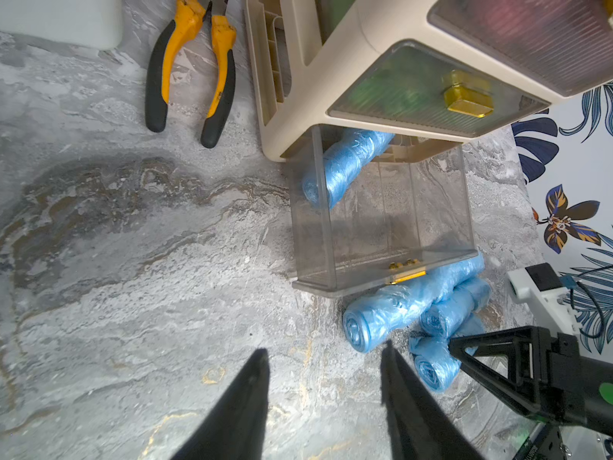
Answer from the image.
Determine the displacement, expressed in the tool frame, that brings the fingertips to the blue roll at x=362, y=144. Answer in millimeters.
right by 30 millimeters, up by 41 millimeters, forward by 165 millimeters
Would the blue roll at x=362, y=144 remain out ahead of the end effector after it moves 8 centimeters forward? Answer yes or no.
yes
